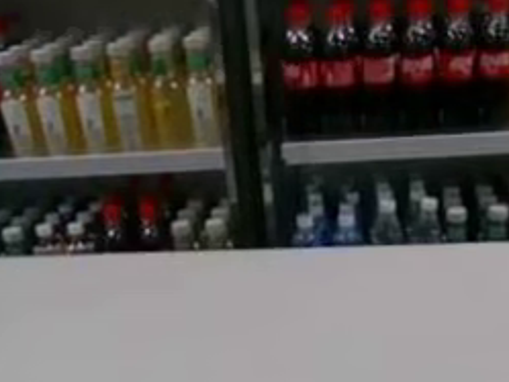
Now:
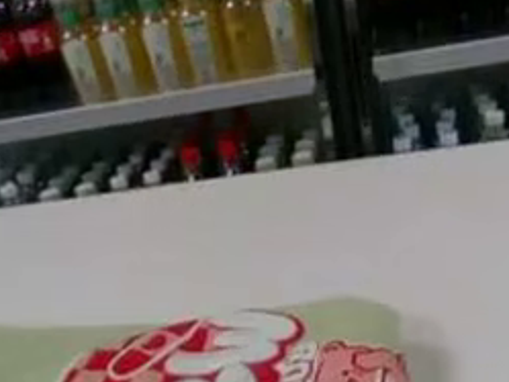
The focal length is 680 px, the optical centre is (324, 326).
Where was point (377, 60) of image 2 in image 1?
[285, 145]
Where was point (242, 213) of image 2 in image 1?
[87, 285]
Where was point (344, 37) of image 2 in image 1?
[253, 126]
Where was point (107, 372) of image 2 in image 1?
moved
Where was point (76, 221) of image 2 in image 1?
out of view
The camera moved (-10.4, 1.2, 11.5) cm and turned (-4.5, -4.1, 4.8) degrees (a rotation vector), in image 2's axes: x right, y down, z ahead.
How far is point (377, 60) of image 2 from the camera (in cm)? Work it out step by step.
Same point in image 1: (285, 145)
Lens distortion: small
Corrected for the turn = (285, 145) rotated by (4.5, 4.1, -4.8) degrees = (316, 89)
Parallax in x = 316 - 377 = -61 px
Pixels from centre = 316 - 324 = -8 px
Depth = (focal length × move right - pixels from centre × move ahead) / parallax = (680 × (-10.4) - (-8) × 11.5) / (-61) = (-7072 - (-92)) / (-61) = -6980 / (-61) = 114.4 cm
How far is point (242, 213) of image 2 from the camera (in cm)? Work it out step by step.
Same point in image 1: (87, 285)
Lens distortion: small
Corrected for the turn = (87, 285) rotated by (4.5, 4.1, -4.8) degrees = (134, 250)
Parallax in x = 134 - 242 = -108 px
Pixels from centre = 134 - 324 = -190 px
Depth = (focal length × move right - pixels from centre × move ahead) / parallax = (680 × (-10.4) - (-190) × 11.5) / (-108) = (-7072 - (-2185)) / (-108) = -4887 / (-108) = 45.2 cm
